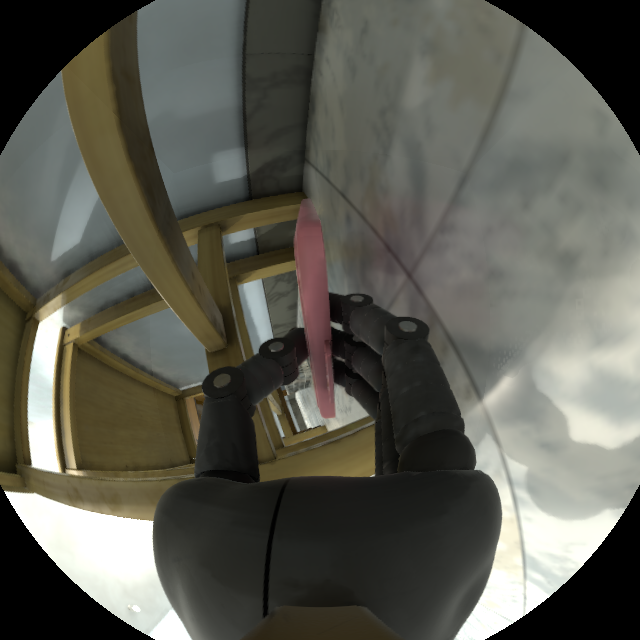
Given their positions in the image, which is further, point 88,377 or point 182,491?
point 88,377

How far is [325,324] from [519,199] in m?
0.129

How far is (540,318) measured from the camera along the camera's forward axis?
0.078 meters

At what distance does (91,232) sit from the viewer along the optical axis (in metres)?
0.220

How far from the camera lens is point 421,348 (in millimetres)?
64

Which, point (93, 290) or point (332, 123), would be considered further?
point (93, 290)

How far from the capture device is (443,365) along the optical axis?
171 mm

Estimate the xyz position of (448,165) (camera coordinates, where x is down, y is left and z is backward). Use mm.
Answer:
(-105, -87, -103)

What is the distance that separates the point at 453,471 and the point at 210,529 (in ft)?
0.144

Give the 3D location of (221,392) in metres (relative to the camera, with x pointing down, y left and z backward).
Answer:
(0.031, 0.042, -0.082)

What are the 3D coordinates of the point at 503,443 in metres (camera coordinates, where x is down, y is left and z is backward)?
(0.099, -0.147, -0.109)

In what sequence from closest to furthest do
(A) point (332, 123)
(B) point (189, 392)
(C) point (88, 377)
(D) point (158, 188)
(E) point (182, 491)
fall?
(E) point (182, 491) < (D) point (158, 188) < (A) point (332, 123) < (C) point (88, 377) < (B) point (189, 392)

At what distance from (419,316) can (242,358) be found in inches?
7.03

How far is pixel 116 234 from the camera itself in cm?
26.2

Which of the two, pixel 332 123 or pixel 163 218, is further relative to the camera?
pixel 332 123

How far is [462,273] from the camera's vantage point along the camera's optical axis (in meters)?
0.129

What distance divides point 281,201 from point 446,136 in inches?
12.12

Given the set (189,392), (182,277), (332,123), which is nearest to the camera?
(182,277)

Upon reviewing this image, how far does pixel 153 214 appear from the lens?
75mm

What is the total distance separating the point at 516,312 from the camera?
0.308ft

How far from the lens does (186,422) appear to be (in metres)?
0.886

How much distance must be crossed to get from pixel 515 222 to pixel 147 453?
3.360 ft

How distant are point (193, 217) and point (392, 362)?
39.6 centimetres
